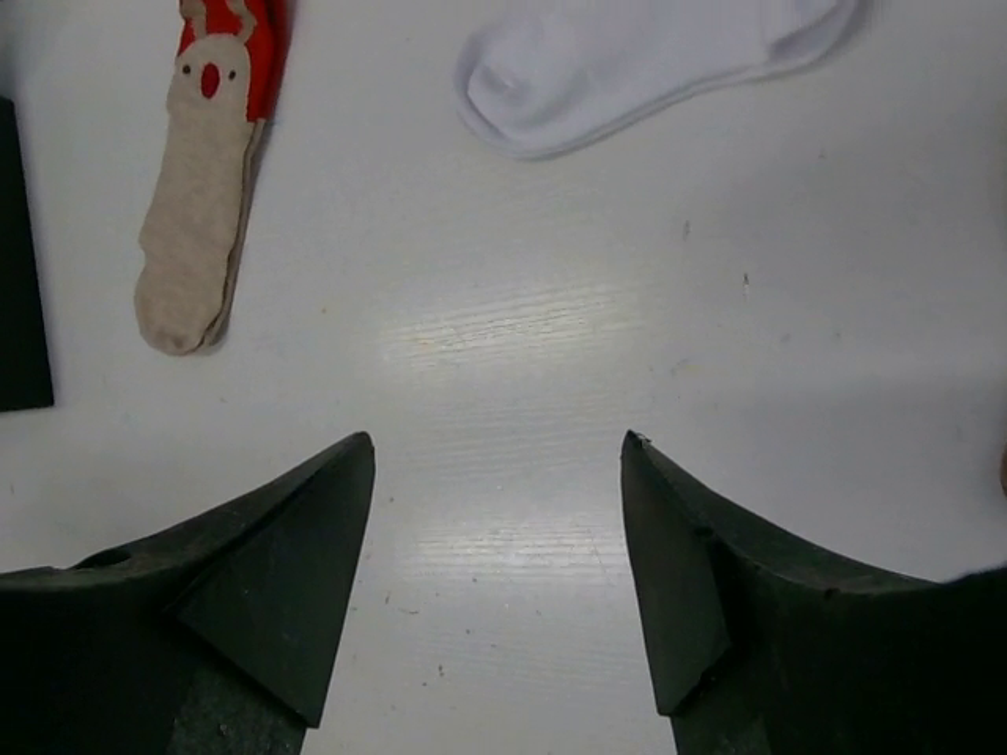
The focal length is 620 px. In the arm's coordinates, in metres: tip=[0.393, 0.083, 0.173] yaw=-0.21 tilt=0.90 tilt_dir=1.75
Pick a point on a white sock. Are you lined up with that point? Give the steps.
White sock: pixel (645, 62)
Going straight down, the gripper lands at: (653, 394)
Error right in the image: about -0.003 m
Error up in the image: about 0.152 m
Image right, in the arm's axes = (cos(yaw), sin(yaw)) = (cos(-0.21), sin(-0.21)) = (0.978, -0.208)
Image up, in the arm's axes = (-sin(yaw), cos(yaw)) = (0.208, 0.978)
Move = error right * image right + error up * image up = -0.003 * (0.978, -0.208) + 0.152 * (0.208, 0.978) = (0.029, 0.149) m
Target = tip + move = (0.393, 0.083) + (0.029, 0.149) = (0.422, 0.232) m
Length of the move = sqrt(0.029^2 + 0.149^2) = 0.152 m
Lined up (within 0.02 m)? 0.152 >= 0.02, so no
